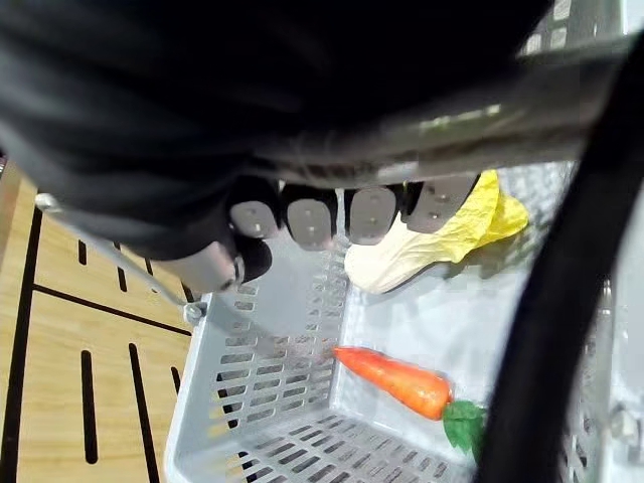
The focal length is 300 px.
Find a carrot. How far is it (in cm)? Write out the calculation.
Pixel: (424, 391)
Edges: (349, 347), (446, 405)
Apparent size = sqrt((446 - 349)^2 + (405 - 347)^2) = 113 px
Physical size: about 11.0 cm
Depth = focal length * physical size / apparent size = 300 * 11.0 / 113 = 29.2 cm
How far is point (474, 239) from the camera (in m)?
0.258
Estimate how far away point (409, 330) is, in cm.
32.6
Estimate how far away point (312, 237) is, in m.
0.101
